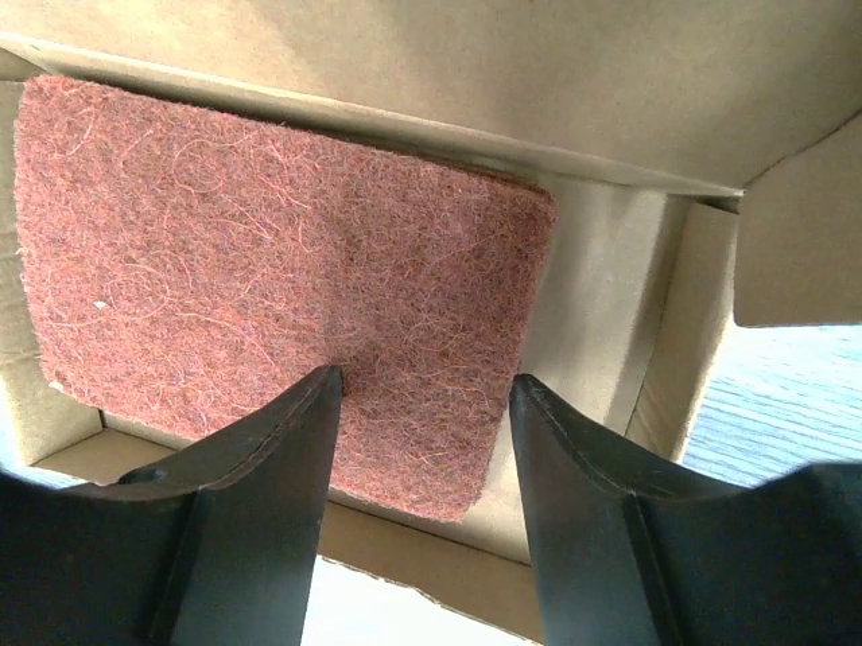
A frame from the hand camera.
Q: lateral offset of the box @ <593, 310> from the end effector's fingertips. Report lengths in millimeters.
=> Right by 47 millimeters
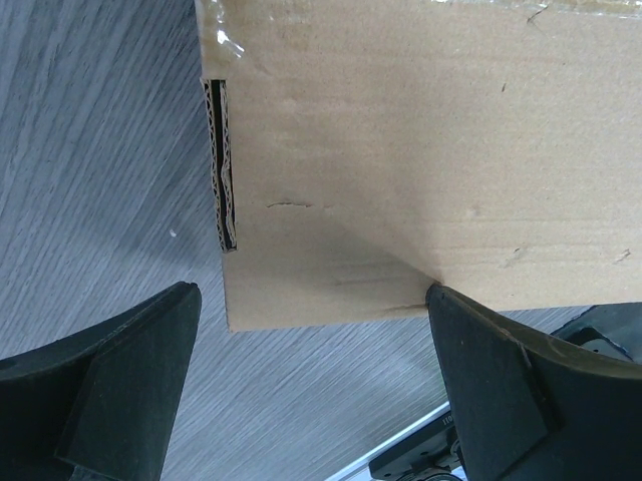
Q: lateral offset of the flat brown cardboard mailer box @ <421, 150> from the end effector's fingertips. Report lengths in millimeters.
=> Right by 31 millimeters
